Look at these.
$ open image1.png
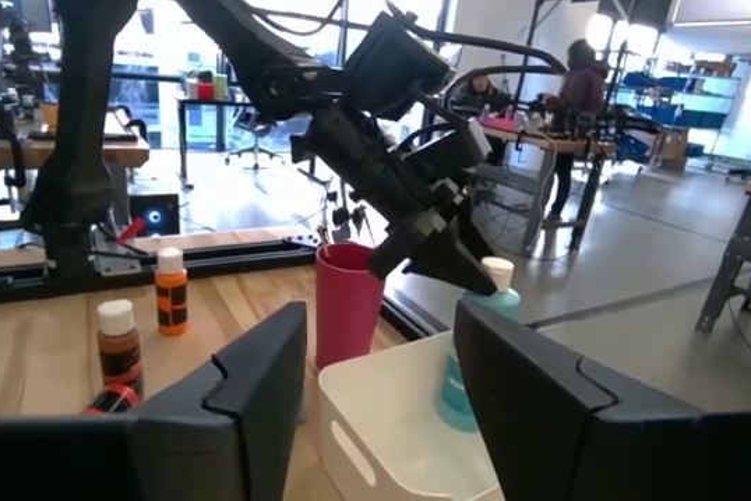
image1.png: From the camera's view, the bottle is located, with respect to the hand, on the left.
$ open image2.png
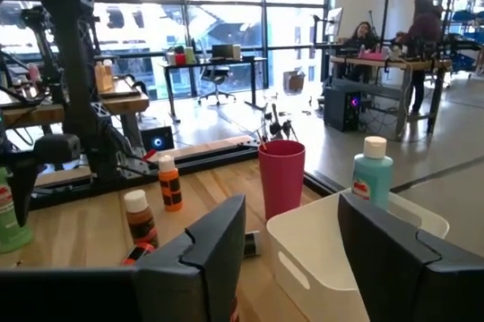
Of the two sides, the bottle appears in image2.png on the right.
